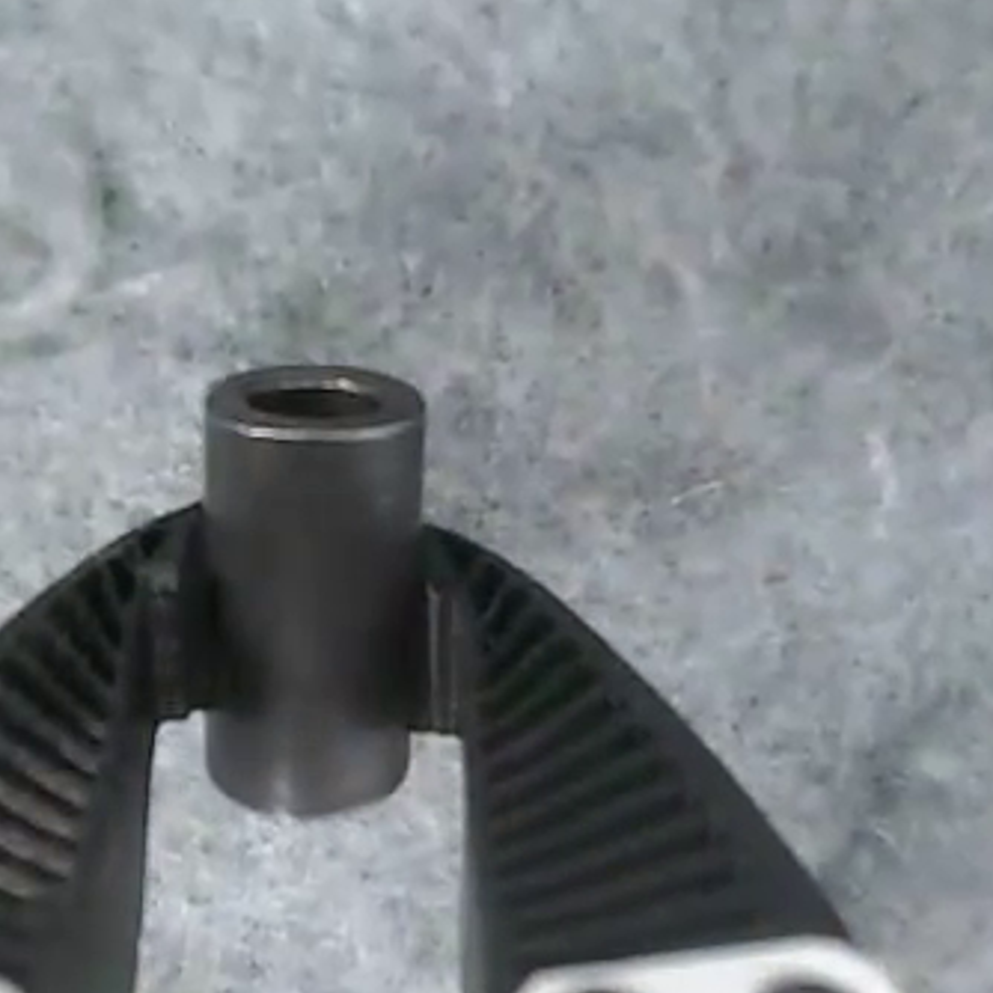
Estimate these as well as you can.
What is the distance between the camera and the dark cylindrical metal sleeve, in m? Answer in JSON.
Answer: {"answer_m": 0.109}
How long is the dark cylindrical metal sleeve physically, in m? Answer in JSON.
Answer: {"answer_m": 0.039}
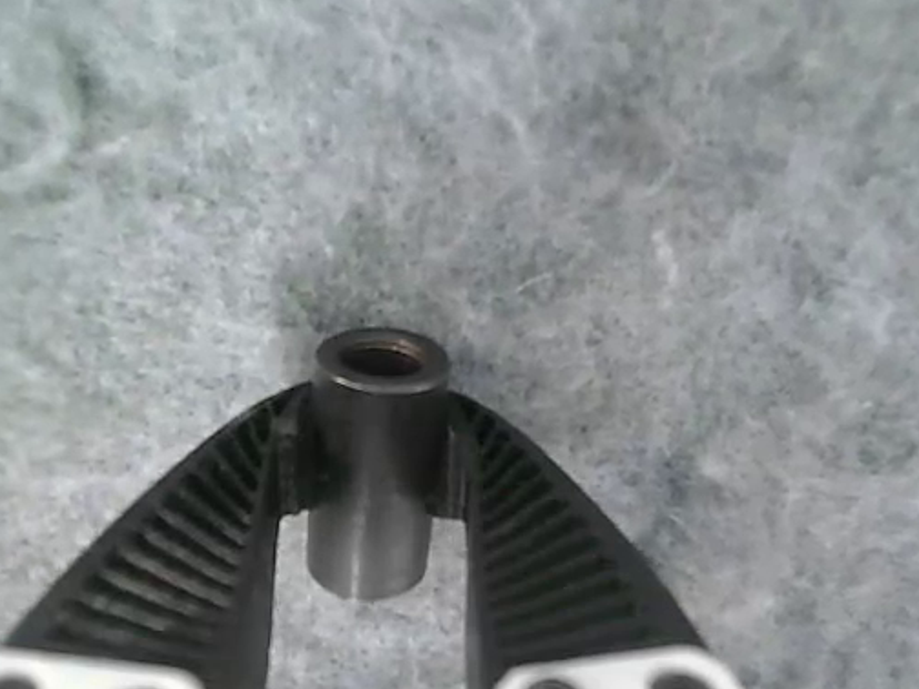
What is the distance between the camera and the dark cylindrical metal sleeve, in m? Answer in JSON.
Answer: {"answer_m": 0.105}
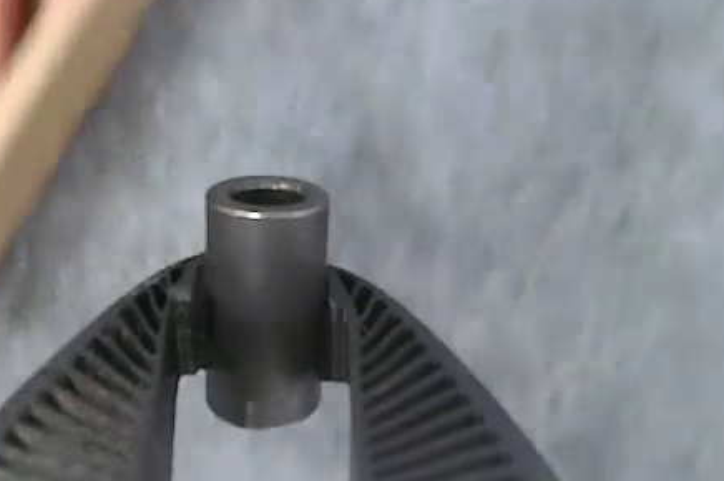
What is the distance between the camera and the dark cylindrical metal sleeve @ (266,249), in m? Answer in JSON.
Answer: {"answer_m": 0.109}
